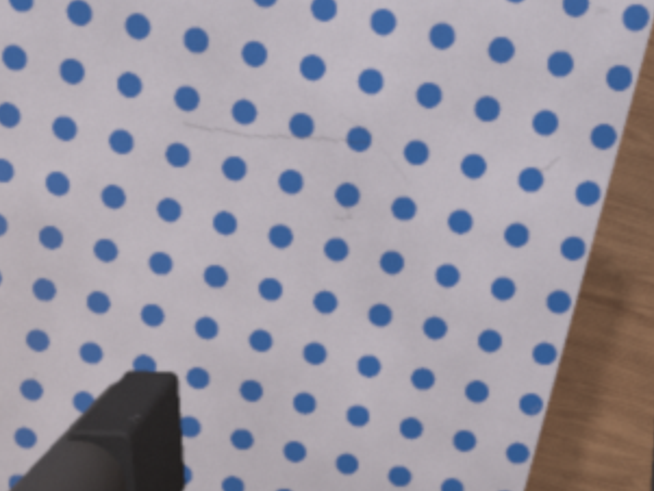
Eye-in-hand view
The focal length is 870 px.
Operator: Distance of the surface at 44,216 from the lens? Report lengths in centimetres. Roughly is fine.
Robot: 27 cm
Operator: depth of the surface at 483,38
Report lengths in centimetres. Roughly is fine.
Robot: 23 cm
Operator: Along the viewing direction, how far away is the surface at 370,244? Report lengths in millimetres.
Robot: 251 mm
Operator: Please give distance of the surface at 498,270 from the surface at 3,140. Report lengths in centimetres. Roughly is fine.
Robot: 15 cm
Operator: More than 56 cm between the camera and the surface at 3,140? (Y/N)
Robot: N
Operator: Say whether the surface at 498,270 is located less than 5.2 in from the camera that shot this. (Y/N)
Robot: N
